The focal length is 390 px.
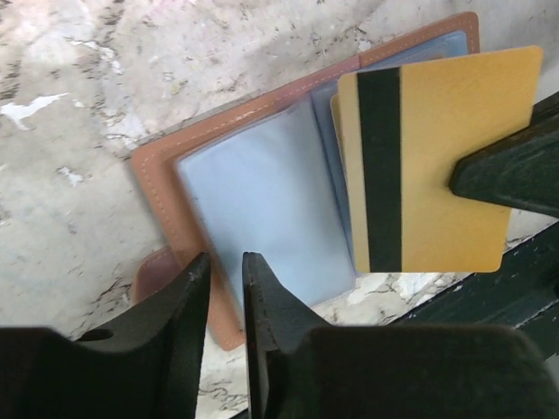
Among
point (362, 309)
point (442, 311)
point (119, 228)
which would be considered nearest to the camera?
point (119, 228)

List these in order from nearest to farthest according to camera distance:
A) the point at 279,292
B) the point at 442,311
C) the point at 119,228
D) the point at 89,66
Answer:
1. the point at 279,292
2. the point at 89,66
3. the point at 119,228
4. the point at 442,311

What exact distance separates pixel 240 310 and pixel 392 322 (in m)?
0.10

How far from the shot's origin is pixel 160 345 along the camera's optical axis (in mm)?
63

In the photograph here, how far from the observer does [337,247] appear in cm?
18.6

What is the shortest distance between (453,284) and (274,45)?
0.18 metres

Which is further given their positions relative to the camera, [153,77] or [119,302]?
[119,302]

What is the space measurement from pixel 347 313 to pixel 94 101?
16.2cm

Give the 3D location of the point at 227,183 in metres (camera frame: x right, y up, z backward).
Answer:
(-0.021, 0.010, -0.151)

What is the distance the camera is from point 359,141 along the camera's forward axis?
0.13 m

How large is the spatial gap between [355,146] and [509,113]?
4.5cm

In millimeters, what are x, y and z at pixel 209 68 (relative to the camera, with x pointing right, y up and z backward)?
(-26, 51, -141)

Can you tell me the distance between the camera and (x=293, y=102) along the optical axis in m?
0.16

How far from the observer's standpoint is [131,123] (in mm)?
135

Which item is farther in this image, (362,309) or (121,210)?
(362,309)

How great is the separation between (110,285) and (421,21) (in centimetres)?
17.1

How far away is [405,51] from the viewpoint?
0.17 m

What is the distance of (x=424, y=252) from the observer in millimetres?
152

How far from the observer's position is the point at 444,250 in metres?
0.15

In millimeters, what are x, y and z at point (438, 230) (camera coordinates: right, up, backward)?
(57, -8, -146)

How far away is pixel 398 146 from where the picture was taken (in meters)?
0.13

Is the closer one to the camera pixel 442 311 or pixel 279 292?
pixel 279 292

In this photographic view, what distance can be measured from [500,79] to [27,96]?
0.14 m
